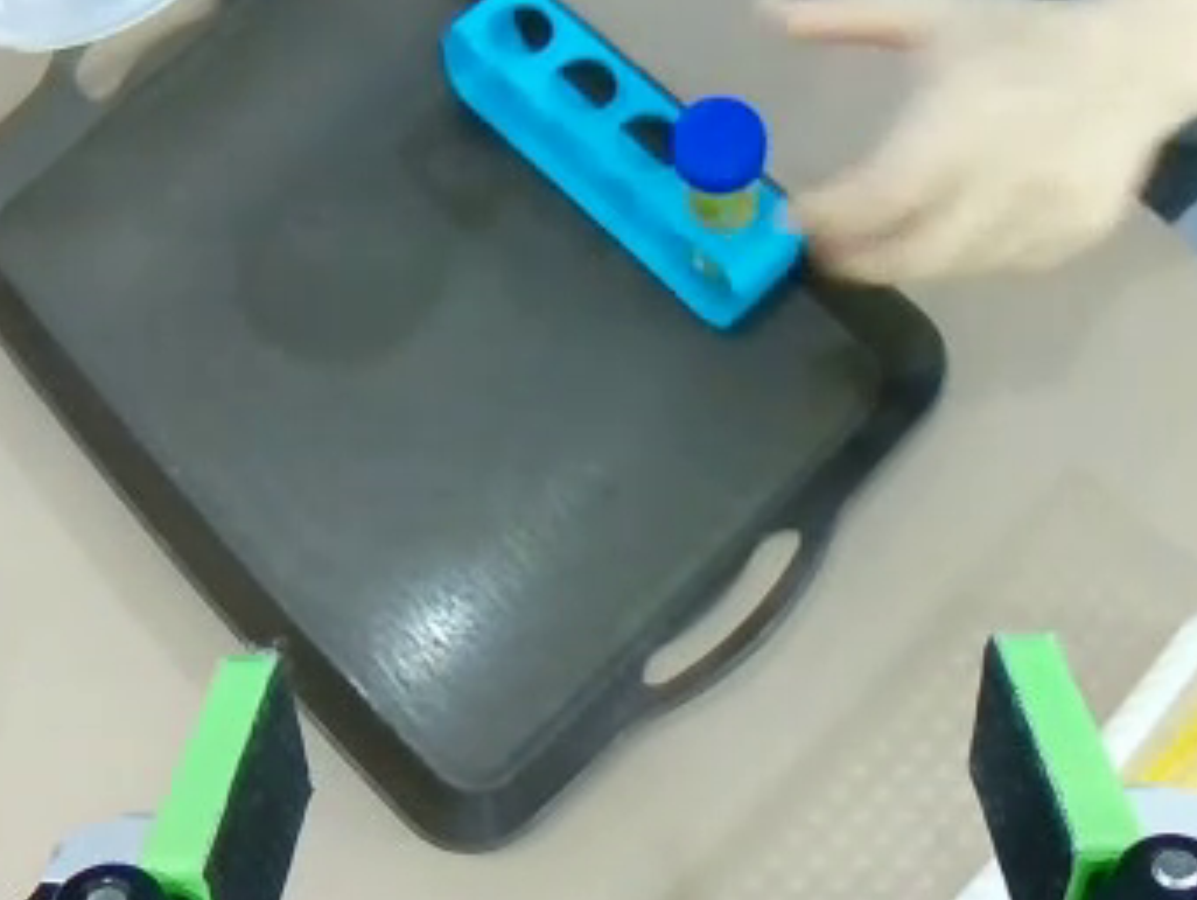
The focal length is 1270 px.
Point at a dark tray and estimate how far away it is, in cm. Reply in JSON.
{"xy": [446, 450], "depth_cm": 51.5}
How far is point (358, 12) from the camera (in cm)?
59.2
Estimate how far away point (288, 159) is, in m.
0.563
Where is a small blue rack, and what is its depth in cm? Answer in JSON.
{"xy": [537, 71], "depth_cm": 51.4}
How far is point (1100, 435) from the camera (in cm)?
52.3
